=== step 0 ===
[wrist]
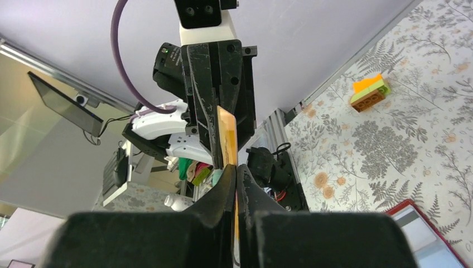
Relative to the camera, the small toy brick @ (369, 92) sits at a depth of 531 mm.
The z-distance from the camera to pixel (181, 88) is 339 mm.
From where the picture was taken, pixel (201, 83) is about 223 mm away.
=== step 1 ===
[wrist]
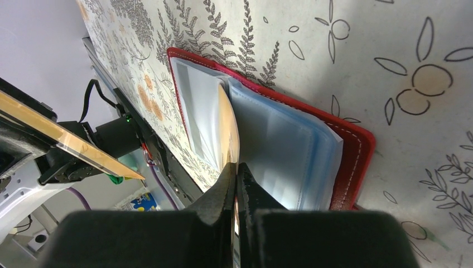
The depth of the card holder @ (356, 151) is 94 mm.
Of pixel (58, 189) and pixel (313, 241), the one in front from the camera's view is pixel (313, 241).
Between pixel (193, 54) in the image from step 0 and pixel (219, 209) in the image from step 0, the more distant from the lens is pixel (193, 54) in the image from step 0.
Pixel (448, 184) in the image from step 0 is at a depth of 368 mm.
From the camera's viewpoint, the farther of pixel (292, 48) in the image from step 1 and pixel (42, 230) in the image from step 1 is pixel (42, 230) in the image from step 1.
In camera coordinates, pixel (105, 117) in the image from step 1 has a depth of 716 mm.
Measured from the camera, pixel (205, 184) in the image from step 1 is 282 mm away.
